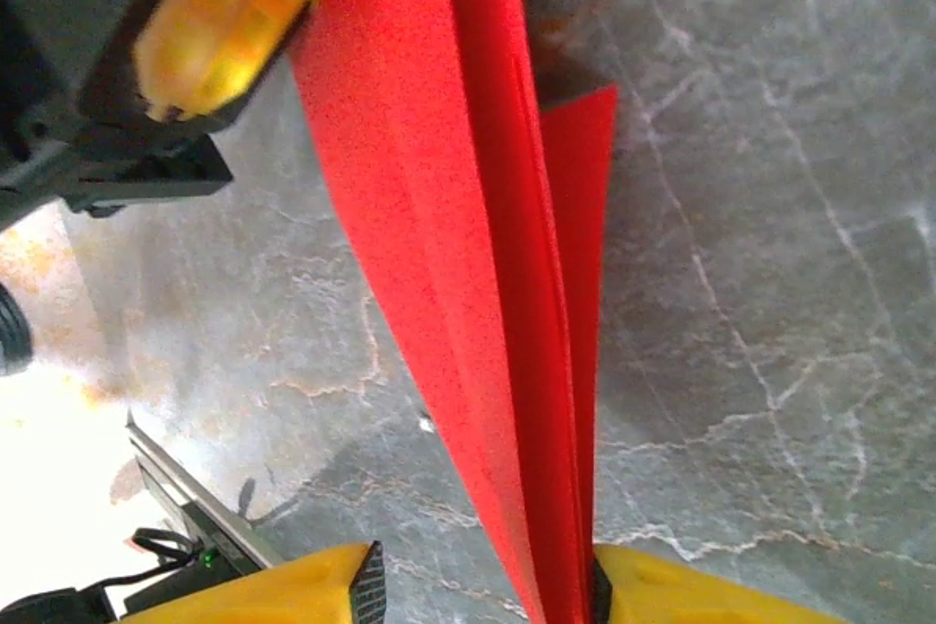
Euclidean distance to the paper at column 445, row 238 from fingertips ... 5.5 centimeters
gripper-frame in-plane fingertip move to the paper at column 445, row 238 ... 0.6 centimeters to the left, 4.3 centimeters up
